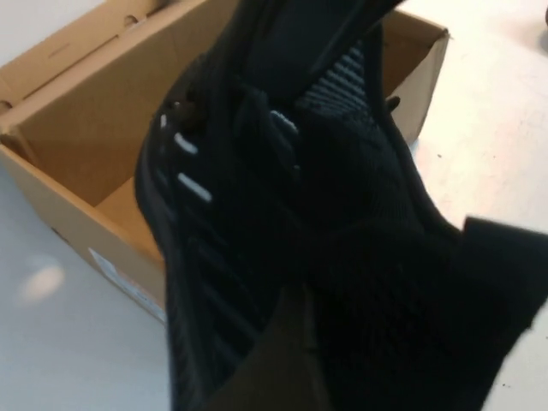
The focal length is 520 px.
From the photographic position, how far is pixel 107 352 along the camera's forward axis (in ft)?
1.380

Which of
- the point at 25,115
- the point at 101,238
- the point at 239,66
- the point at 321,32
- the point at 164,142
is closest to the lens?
the point at 321,32

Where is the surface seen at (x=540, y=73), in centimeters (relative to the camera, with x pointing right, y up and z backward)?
(30.3, 16.2, -58.9)

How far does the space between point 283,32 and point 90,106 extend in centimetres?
33.4

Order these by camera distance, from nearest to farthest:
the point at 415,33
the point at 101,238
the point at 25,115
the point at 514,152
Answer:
the point at 101,238 < the point at 25,115 < the point at 415,33 < the point at 514,152

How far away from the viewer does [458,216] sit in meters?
0.479

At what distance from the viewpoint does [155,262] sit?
32.1 centimetres

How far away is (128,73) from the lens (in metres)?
0.464

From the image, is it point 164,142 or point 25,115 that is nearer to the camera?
point 164,142

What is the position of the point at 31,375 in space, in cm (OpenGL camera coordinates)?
(-18.9, -12.5, -41.4)

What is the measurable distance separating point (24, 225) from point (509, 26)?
0.597 m

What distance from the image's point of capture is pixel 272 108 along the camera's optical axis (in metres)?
0.170

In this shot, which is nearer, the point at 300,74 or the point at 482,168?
the point at 300,74

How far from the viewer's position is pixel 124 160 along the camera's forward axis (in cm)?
51.0

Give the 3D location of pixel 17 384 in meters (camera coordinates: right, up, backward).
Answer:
(-0.198, -0.131, -0.410)

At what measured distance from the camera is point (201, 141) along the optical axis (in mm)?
180

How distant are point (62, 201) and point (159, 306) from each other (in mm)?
102

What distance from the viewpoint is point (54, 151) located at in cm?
43.9

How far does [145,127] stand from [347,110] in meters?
0.371

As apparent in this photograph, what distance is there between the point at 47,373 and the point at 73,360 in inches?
0.83

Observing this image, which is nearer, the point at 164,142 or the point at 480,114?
the point at 164,142

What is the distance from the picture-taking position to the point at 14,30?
63.0 centimetres

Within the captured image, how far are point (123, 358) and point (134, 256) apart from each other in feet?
0.402
